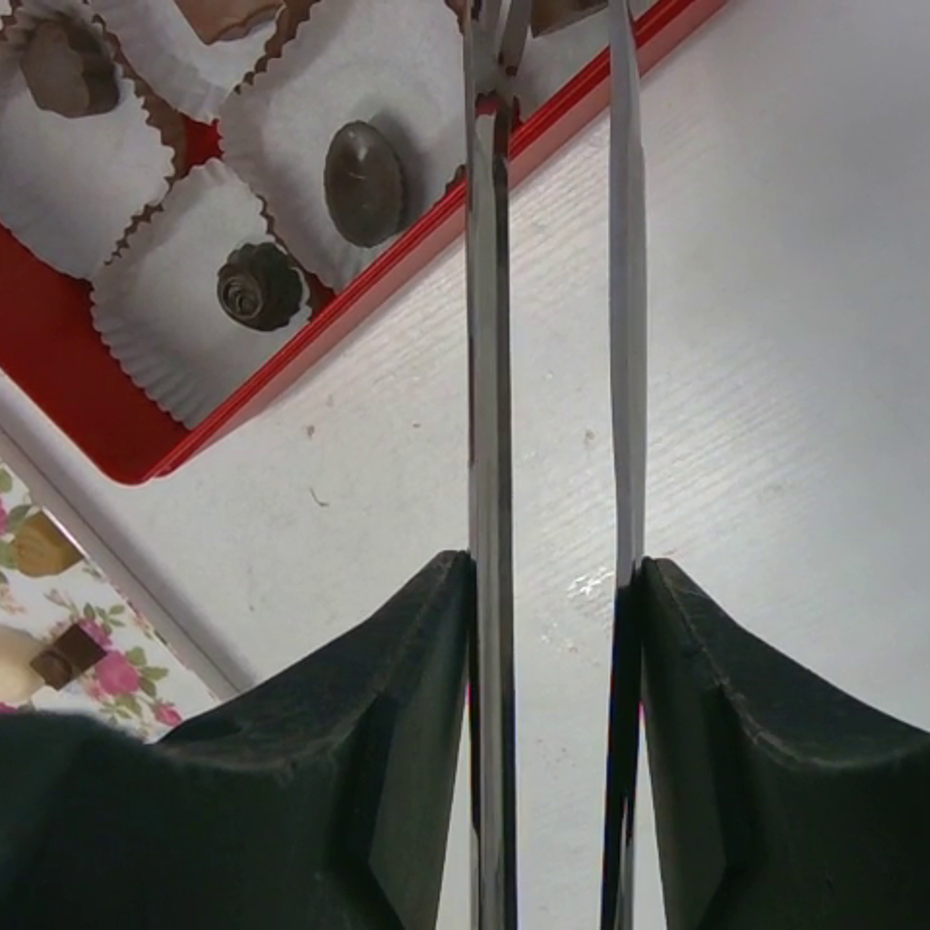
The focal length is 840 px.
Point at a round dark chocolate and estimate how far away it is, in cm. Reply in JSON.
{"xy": [361, 159], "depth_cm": 25.4}
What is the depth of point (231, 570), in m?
0.350
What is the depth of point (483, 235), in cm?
15.3
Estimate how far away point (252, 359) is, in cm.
30.4
